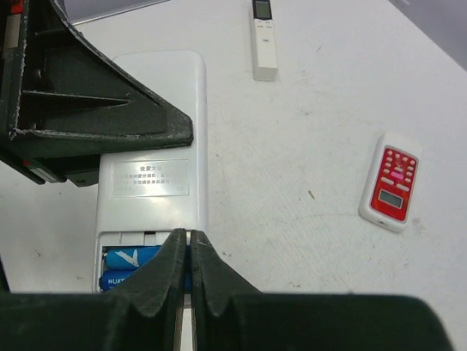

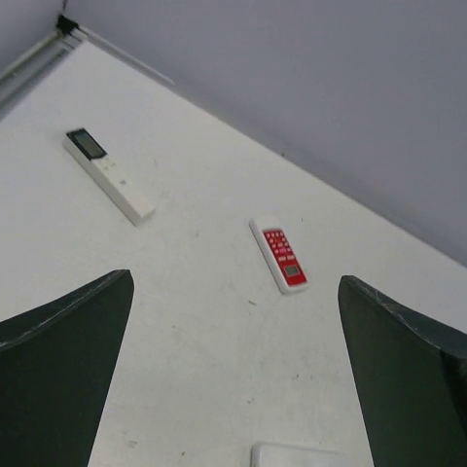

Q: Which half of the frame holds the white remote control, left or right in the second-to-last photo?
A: Right.
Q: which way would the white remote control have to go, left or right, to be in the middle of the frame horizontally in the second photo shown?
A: Right.
